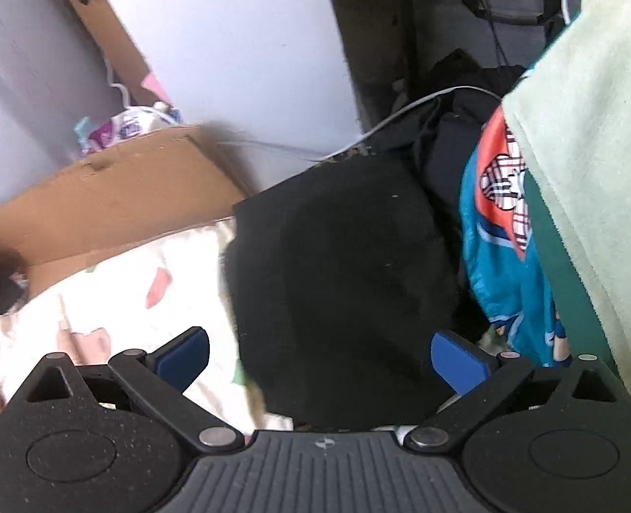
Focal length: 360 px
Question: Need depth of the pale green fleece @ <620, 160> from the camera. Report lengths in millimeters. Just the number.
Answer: 116

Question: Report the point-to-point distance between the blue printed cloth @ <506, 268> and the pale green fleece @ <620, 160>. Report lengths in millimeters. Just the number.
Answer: 206

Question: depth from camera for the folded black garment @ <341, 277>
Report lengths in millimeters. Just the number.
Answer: 402

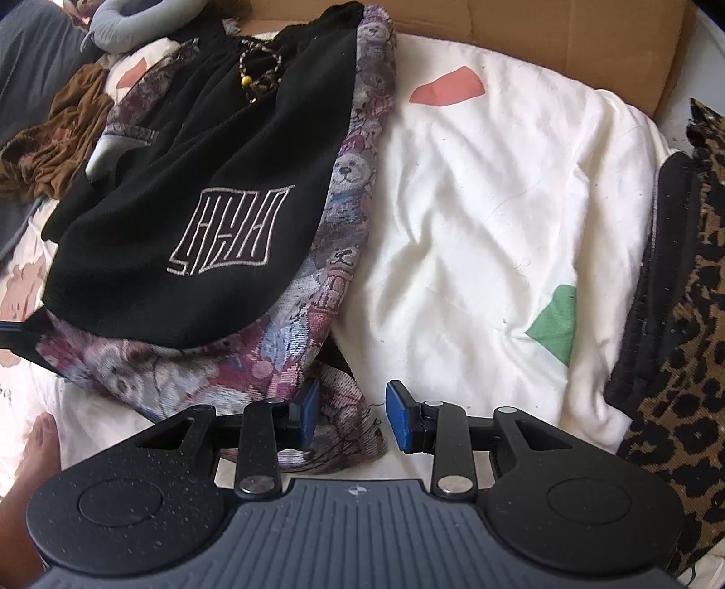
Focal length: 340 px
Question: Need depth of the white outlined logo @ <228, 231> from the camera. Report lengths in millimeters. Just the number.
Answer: 199

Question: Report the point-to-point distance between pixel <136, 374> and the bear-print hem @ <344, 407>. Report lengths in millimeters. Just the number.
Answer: 138

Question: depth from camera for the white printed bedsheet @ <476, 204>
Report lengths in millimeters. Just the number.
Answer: 198

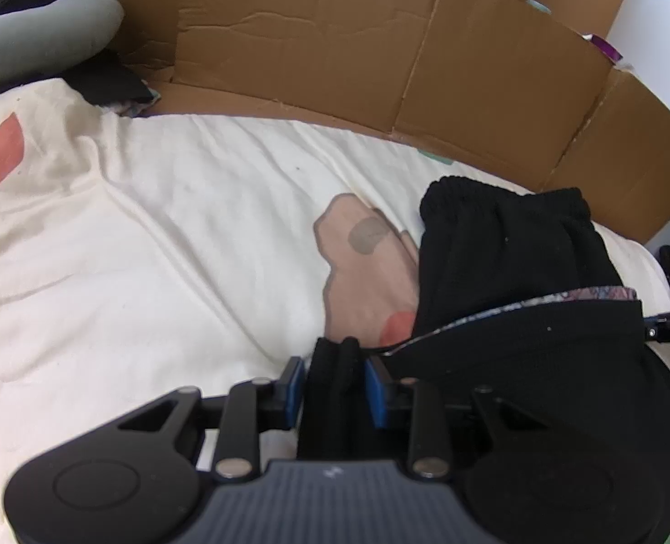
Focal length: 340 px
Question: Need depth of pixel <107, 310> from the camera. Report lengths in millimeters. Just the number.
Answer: 142

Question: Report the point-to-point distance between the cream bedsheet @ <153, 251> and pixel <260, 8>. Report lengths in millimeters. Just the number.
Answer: 316

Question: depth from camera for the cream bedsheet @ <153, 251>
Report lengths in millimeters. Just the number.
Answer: 168

